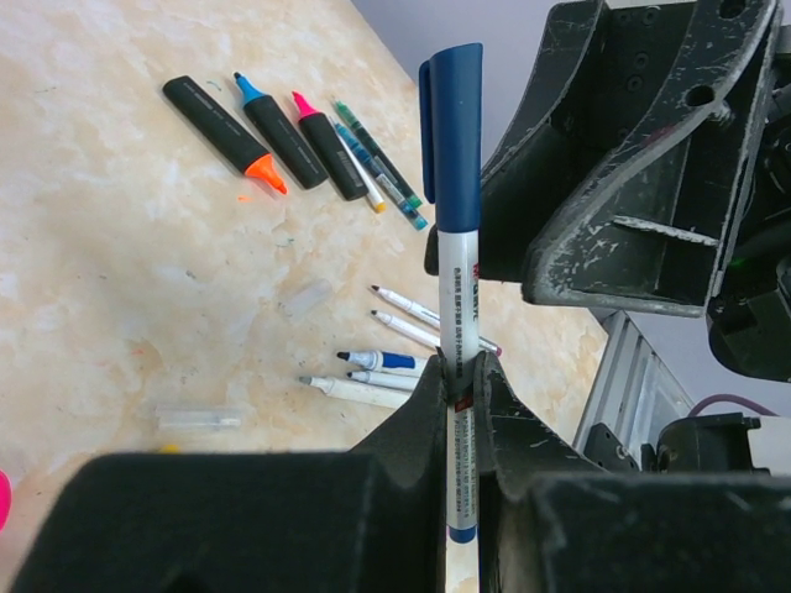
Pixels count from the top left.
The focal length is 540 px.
In the real world, how wide is the small dark blue pen cap near (451, 71)?
1.4 cm
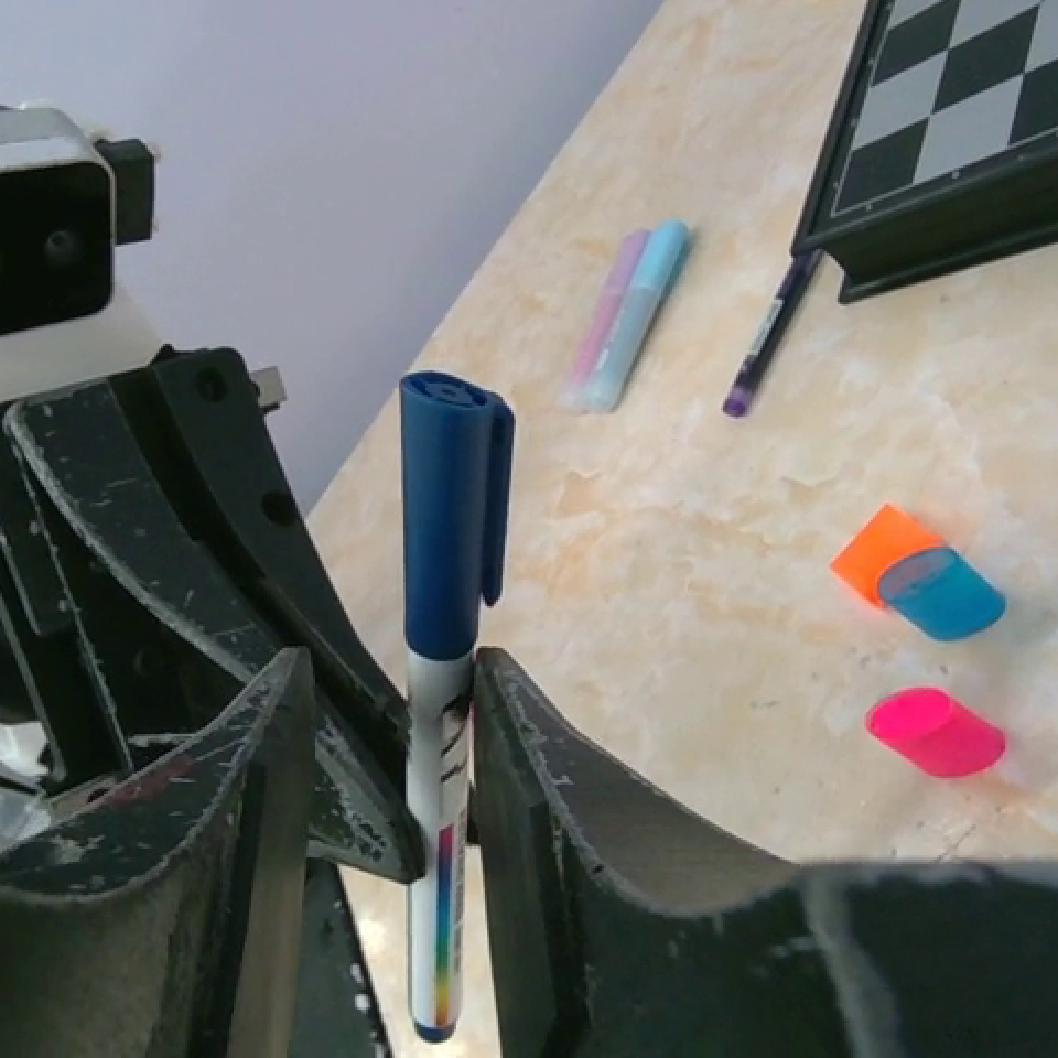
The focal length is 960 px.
In the real world, how wide is the blue cap near (457, 417)?
1.4 cm
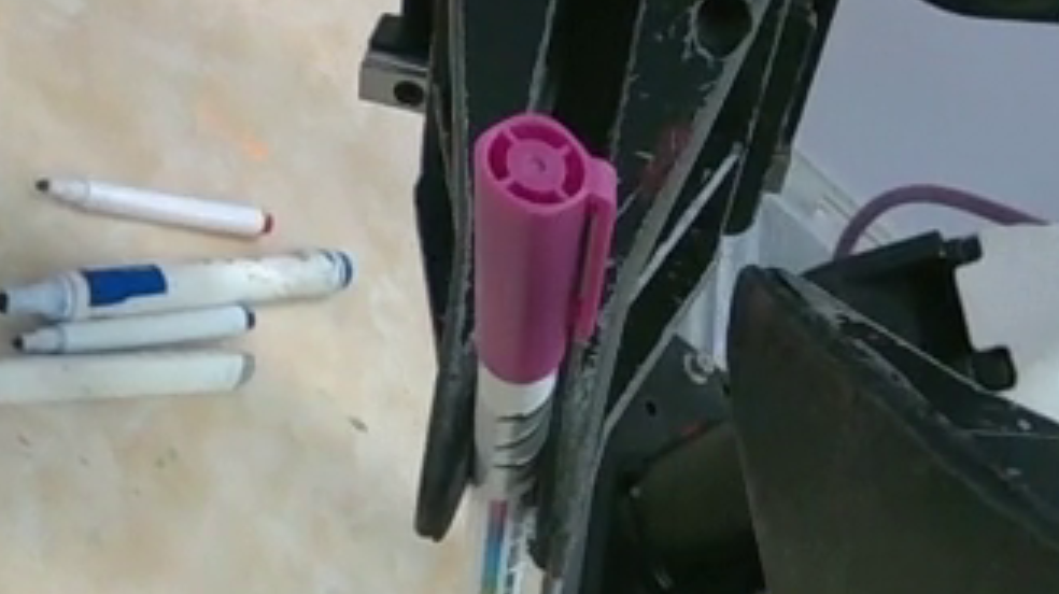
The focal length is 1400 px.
In the real world, how wide is the purple cap?
1.5 cm
